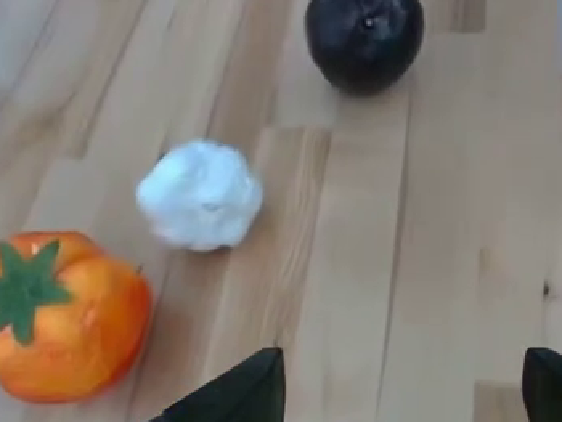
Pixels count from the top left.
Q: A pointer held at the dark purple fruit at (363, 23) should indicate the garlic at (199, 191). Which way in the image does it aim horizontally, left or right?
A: Left
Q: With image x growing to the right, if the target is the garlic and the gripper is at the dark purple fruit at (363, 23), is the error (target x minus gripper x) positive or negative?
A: Negative
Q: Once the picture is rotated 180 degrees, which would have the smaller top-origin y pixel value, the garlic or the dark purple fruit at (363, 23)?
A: The garlic
